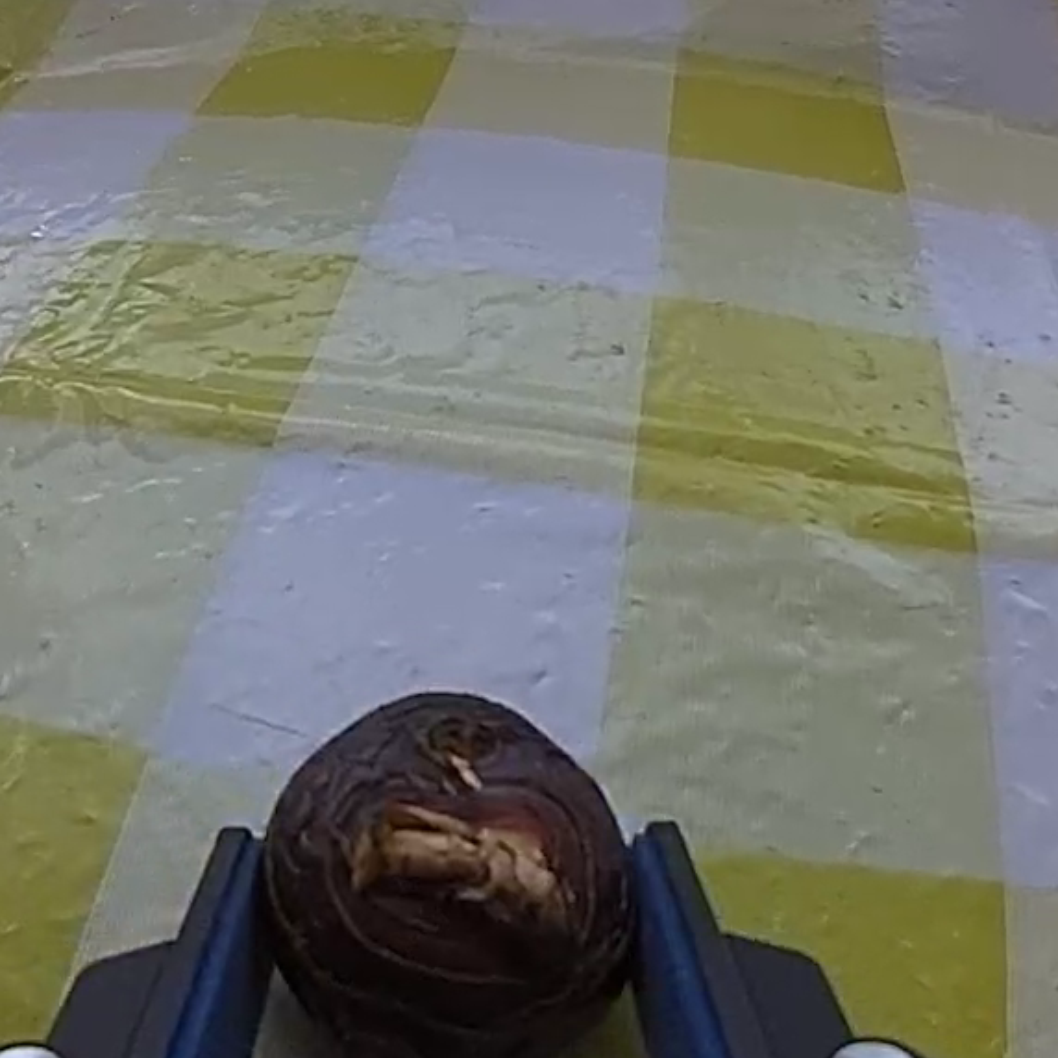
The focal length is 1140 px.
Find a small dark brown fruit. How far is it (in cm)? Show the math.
Position in the image: (442, 862)
Edge pixels: (270, 928), (623, 843)
Apparent span = sqrt((623 - 270)^2 + (928 - 843)^2) = 363 px
True span: about 3.6 cm
Depth = focal length * true span / apparent span = 1140 * 3.6 / 363 = 11.3 cm
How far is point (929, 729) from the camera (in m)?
0.148
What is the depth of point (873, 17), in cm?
27.6
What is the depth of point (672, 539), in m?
0.170
